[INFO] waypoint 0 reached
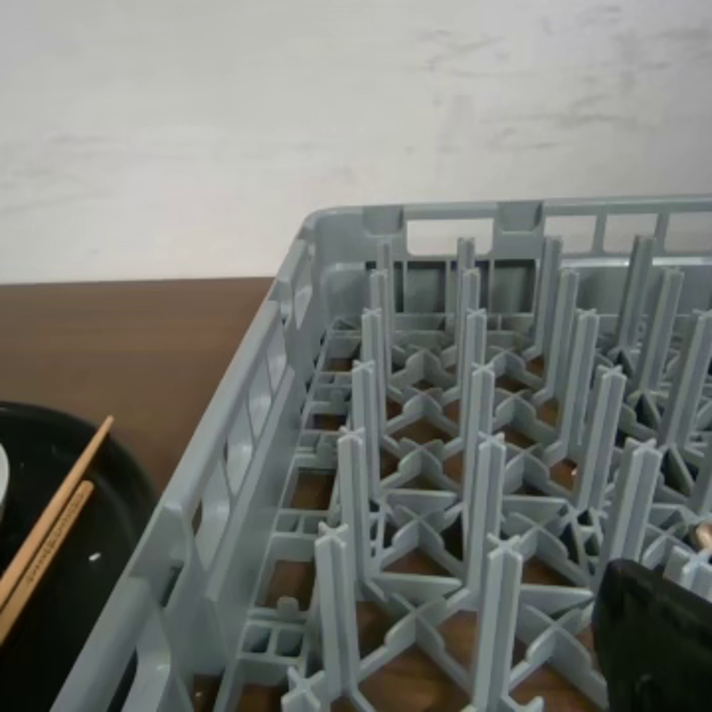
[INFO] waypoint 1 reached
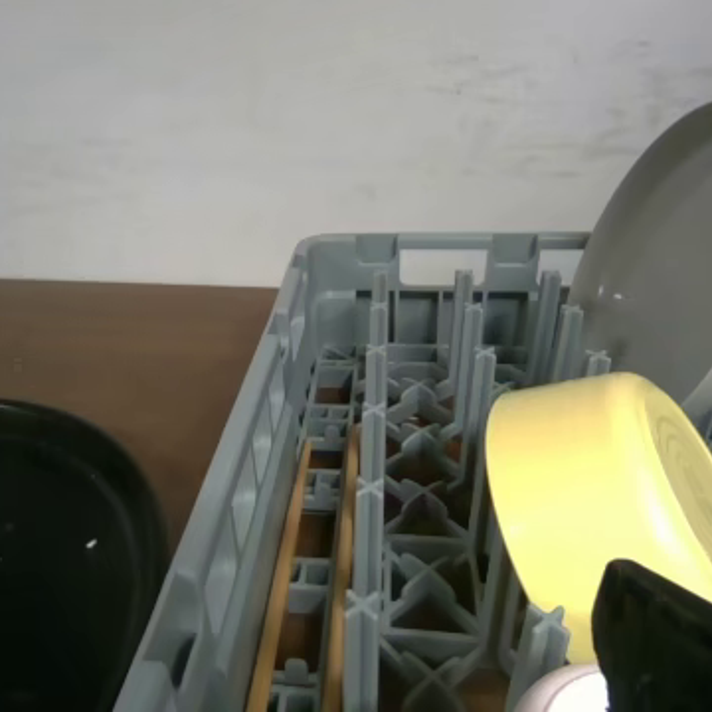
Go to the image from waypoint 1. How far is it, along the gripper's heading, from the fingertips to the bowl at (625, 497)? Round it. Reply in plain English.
The gripper's remaining advance to be level with the bowl at (625, 497) is 9 centimeters.
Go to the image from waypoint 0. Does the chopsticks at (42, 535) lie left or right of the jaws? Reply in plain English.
The chopsticks at (42, 535) is positioned to the gripper's left.
